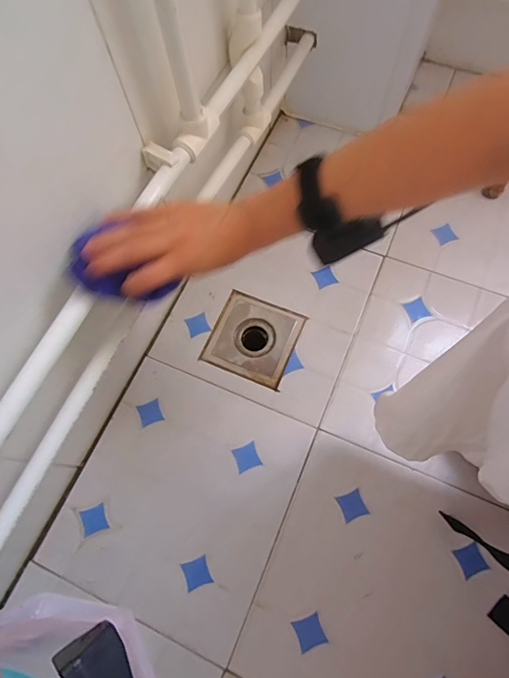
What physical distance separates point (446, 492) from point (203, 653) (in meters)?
0.350

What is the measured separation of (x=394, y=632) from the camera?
1.555 feet

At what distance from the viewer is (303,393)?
0.575 metres

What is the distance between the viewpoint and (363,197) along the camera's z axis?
1.062 ft

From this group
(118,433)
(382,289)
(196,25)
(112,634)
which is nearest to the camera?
(112,634)

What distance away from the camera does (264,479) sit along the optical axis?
540 millimetres

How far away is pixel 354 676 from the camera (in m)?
0.453

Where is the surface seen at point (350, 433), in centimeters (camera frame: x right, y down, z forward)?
(13.2, 13.0, 55.4)

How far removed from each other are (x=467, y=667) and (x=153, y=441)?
45.7 cm

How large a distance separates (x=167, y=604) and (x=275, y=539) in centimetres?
14.8

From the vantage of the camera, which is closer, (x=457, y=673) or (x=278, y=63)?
(x=457, y=673)

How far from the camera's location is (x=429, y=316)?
59.9 centimetres

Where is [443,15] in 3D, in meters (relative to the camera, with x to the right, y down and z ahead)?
(0.330, -0.565, 0.706)

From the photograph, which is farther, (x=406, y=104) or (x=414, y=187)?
(x=406, y=104)

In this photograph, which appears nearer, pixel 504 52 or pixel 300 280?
pixel 300 280

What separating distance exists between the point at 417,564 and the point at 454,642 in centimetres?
8.5

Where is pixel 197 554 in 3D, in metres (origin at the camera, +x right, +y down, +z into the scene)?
(-0.072, 0.271, 0.508)

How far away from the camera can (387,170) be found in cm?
30.2

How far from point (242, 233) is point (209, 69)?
0.267 m

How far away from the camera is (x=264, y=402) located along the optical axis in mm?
573

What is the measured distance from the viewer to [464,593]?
0.482 meters

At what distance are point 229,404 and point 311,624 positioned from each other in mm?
283

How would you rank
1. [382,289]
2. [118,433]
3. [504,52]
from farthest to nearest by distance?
[504,52] → [382,289] → [118,433]
